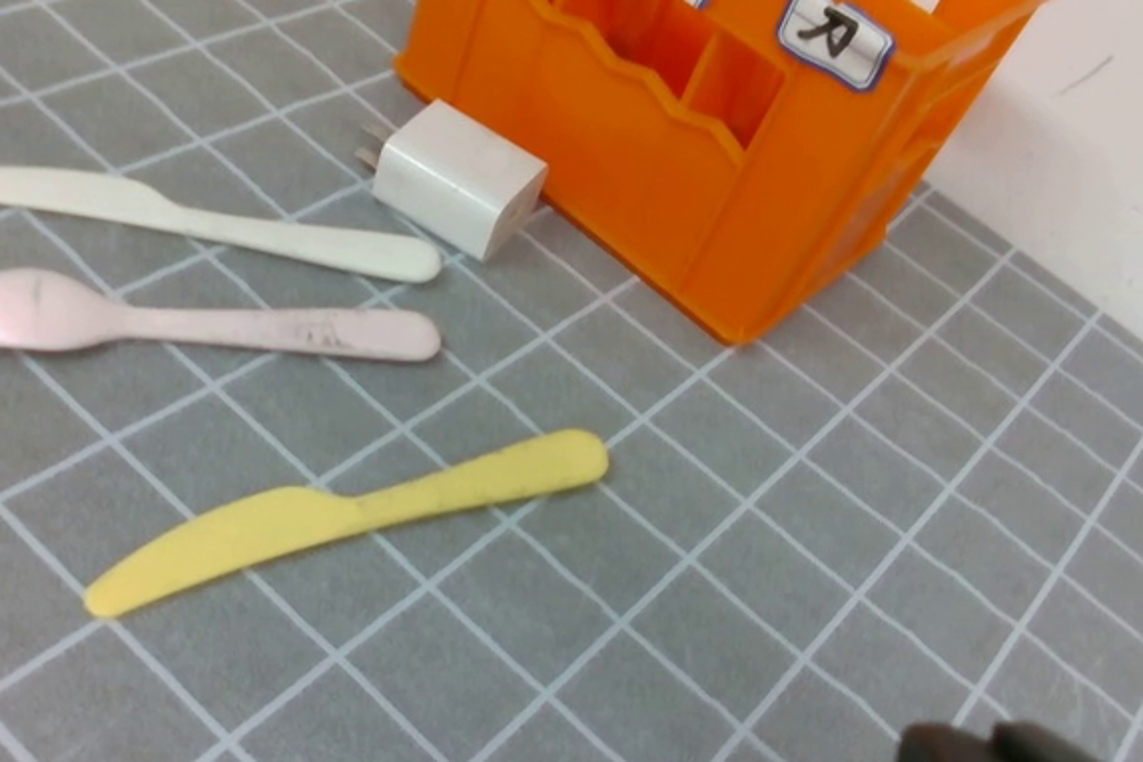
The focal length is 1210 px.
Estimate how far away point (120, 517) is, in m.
0.354
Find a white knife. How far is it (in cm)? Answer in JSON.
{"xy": [108, 198], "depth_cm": 43.1}
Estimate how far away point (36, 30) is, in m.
0.480
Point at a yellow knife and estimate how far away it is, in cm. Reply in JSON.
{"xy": [272, 523], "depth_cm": 36.4}
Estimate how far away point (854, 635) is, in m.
0.409
